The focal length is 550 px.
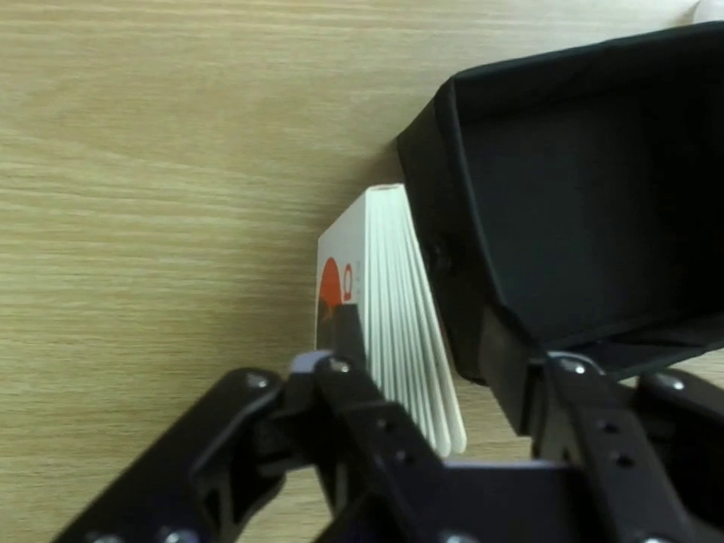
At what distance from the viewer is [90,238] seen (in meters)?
0.253

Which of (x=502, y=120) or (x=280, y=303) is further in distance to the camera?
(x=502, y=120)

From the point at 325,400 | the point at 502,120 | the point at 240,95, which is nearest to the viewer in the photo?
the point at 325,400

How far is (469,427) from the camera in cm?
28.7

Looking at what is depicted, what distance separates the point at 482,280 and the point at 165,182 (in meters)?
0.156

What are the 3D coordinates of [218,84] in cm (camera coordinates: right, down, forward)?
(-7.3, -9.5, 27.6)

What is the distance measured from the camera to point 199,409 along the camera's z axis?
4.20 inches

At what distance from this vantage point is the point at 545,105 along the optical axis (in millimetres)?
304

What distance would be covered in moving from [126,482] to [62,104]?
0.757 feet

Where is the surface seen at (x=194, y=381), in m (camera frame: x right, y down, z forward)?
(-0.080, 0.052, 0.257)

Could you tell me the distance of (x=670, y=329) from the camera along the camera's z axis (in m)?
0.289

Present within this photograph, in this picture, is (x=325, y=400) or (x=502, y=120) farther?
(x=502, y=120)

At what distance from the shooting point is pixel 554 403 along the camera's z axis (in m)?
0.119

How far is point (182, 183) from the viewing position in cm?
26.6

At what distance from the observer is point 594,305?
302 millimetres

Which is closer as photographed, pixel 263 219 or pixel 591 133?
pixel 263 219

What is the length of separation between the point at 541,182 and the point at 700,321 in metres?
0.104

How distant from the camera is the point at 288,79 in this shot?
285mm

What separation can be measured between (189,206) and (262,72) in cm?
7.9

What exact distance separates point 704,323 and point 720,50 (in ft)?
0.438

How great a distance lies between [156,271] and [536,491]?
212 mm

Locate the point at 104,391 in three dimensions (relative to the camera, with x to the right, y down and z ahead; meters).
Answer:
(-0.119, 0.055, 0.247)

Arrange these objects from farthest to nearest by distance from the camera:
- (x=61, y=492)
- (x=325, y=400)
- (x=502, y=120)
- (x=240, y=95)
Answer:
1. (x=502, y=120)
2. (x=240, y=95)
3. (x=61, y=492)
4. (x=325, y=400)
